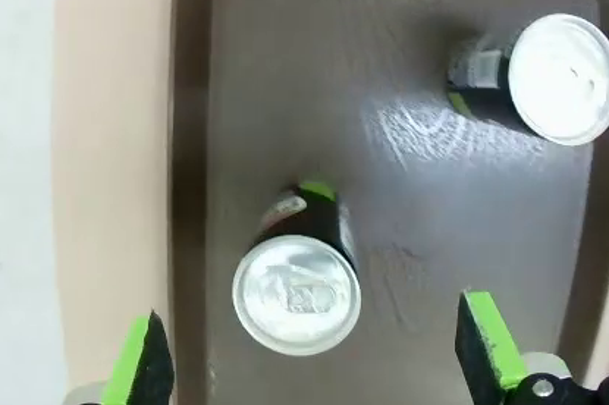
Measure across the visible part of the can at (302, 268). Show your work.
Actual size ~ 5.0 cm
Opposite edges: (234, 280), (354, 260)
Apparent size = sqrt((354 - 234)**2 + (280 - 260)**2) = 122 px
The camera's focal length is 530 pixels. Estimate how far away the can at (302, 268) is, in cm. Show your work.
Distance from the camera = focal length * actual size / apparent size = 530 * 5.0 / 122 = 21.7 cm
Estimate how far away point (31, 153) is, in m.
0.344
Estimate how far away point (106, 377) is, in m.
0.367
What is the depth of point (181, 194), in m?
0.316
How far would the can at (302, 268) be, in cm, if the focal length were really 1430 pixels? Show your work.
Distance from the camera = focal length * actual size / apparent size = 1430 * 5.0 / 122 = 58.6 cm
